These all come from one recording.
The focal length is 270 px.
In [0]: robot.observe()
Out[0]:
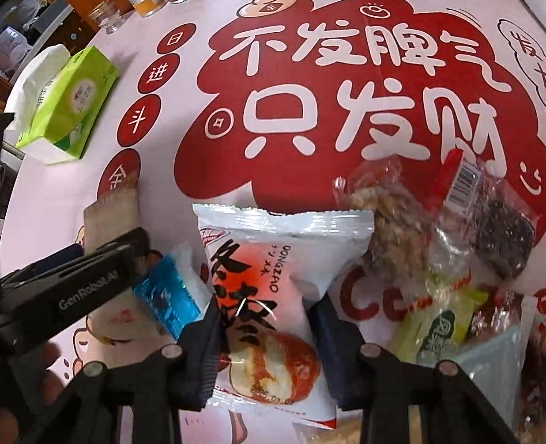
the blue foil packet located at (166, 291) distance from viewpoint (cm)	14.9
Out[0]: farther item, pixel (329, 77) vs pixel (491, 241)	pixel (329, 77)
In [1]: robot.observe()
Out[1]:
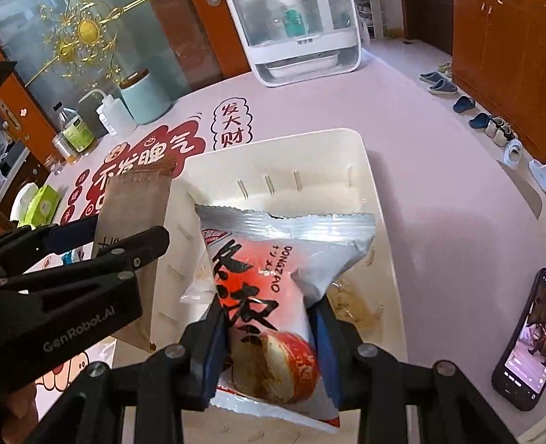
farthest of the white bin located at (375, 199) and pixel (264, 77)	pixel (264, 77)
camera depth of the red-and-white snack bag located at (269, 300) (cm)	9.8
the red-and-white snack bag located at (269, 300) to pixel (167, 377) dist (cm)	4.8
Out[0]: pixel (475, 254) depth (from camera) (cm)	12.6
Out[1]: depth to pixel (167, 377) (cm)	6.3
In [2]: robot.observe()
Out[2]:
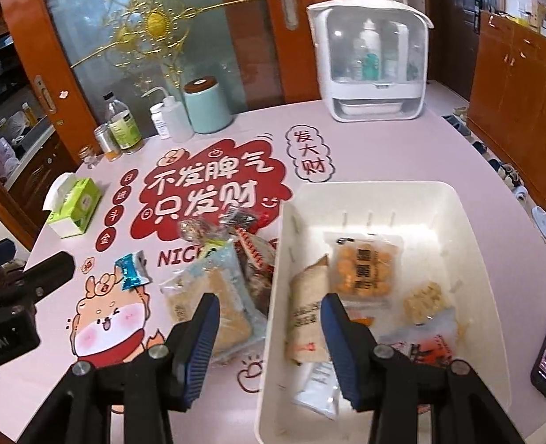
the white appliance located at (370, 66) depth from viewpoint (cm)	52.1
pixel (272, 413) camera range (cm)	21.4
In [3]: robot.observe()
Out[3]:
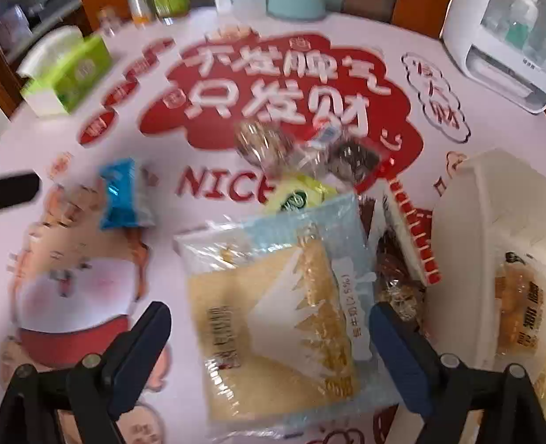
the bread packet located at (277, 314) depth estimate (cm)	15.0
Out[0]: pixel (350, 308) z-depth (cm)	14.4
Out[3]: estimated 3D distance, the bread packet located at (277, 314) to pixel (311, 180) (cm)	11.2
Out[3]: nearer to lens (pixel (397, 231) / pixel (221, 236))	pixel (397, 231)
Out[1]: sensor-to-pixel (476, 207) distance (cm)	28.0
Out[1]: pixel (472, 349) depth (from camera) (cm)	19.3
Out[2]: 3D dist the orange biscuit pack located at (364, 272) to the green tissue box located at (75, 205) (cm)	58.8
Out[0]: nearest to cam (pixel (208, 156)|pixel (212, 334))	pixel (212, 334)
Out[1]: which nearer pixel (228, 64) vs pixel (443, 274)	pixel (443, 274)
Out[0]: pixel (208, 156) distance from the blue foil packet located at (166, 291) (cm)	10.4
